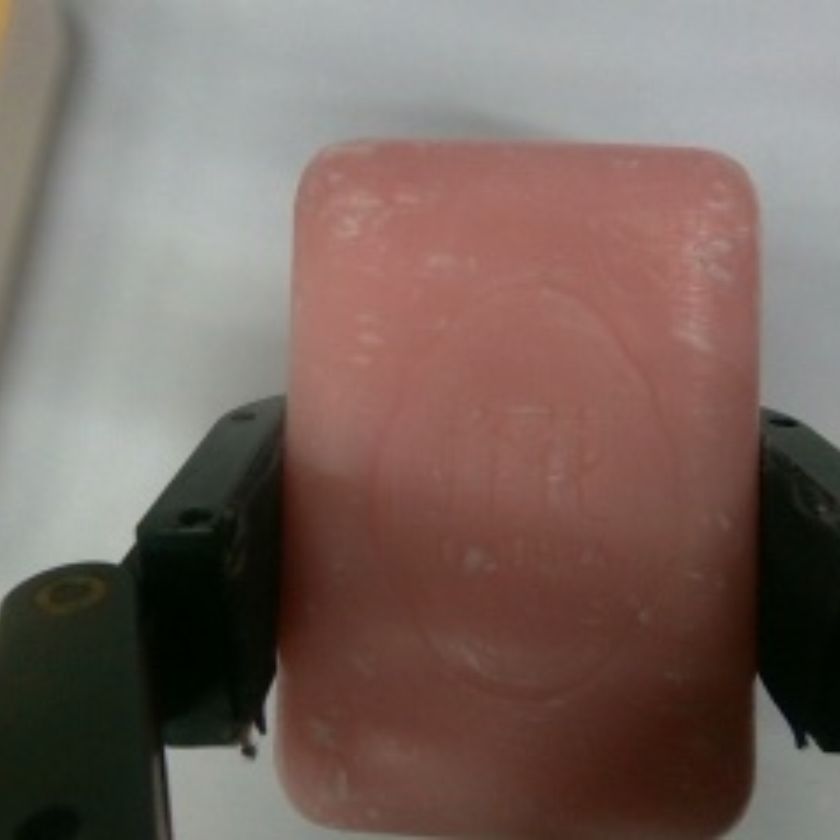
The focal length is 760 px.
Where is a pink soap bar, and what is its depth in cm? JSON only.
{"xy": [523, 463], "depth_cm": 7.9}
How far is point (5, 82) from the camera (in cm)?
11.9
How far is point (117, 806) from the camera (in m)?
0.045
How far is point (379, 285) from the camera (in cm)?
8.0
